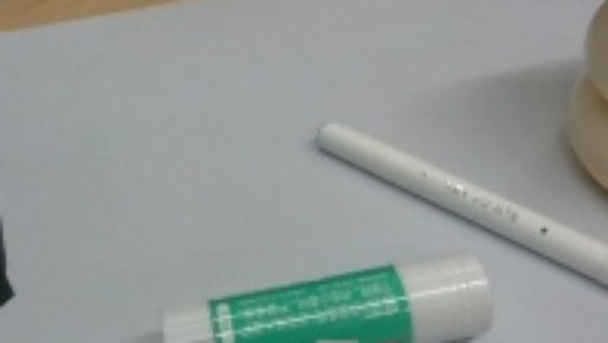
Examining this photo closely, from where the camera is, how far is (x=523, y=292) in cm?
23.1

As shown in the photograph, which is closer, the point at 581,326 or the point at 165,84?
the point at 581,326

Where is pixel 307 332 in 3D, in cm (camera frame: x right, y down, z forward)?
(0.0, 4.5, 19.4)

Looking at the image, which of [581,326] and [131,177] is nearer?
[581,326]

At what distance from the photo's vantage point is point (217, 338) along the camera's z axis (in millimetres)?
190

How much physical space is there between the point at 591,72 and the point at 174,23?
226 millimetres

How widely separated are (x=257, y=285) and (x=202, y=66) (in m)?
0.148

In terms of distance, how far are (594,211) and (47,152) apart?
0.741 ft

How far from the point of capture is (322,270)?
23.9cm

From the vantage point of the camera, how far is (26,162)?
286 millimetres

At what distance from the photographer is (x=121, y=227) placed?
0.255m

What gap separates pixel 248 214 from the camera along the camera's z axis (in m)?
0.261

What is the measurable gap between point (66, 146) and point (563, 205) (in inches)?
8.19

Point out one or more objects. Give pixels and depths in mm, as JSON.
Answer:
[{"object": "green-labelled glue stick", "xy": [328, 322], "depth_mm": 195}, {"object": "white pen", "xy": [501, 214], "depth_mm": 245}]

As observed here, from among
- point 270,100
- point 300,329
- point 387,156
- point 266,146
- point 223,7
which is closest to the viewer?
point 300,329

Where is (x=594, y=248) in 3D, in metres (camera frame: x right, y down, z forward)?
(0.096, 0.025, 0.231)

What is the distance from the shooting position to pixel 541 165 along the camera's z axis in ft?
0.921

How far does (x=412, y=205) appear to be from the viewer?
0.263 m
